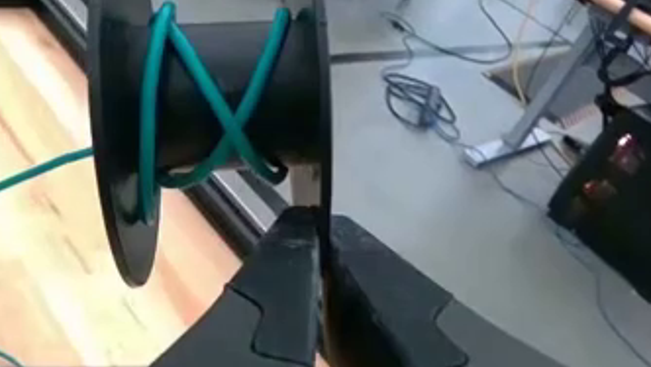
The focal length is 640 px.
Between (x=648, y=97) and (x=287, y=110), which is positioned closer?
(x=287, y=110)

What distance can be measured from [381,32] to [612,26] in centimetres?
134.3

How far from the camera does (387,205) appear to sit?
6.763 feet

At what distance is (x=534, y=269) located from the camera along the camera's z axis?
2.125 m

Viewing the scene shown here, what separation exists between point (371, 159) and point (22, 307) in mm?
1909

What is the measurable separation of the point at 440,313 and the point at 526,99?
339.6 centimetres

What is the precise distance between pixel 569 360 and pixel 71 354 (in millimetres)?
1737

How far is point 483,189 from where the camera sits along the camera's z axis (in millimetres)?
2397

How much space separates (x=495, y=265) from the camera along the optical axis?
2044 mm

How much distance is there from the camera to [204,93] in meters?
0.113

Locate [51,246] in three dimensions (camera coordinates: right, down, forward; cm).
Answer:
(-17.7, 4.1, 39.8)

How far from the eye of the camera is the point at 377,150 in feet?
7.519

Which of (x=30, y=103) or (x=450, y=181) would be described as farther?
(x=450, y=181)

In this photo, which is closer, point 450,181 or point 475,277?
point 475,277

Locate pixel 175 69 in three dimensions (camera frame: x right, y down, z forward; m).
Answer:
(-0.028, -0.021, 0.115)

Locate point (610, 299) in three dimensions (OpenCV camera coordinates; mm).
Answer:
(907, 365, 2173)

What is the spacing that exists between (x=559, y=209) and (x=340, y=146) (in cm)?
86.5

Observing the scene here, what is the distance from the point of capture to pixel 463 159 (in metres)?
2.517

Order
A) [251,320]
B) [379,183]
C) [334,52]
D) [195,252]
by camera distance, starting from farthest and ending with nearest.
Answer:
[334,52]
[379,183]
[195,252]
[251,320]

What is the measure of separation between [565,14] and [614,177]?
101.89 inches

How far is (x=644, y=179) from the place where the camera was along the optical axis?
7.328ft

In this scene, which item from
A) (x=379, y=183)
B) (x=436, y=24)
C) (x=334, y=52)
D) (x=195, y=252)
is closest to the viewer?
(x=195, y=252)

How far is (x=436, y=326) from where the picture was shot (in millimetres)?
69
